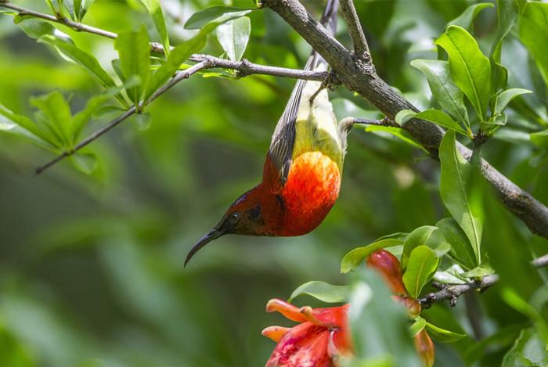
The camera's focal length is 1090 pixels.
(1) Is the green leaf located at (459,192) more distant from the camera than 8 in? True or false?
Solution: true
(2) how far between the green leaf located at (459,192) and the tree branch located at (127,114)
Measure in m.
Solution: approximately 0.122 m
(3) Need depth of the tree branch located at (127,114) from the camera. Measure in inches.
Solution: approximately 15.5 in
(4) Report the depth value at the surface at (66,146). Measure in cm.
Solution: approximately 41.6 cm
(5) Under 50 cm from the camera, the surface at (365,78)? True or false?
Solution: true
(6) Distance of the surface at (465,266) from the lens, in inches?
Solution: approximately 15.3 in
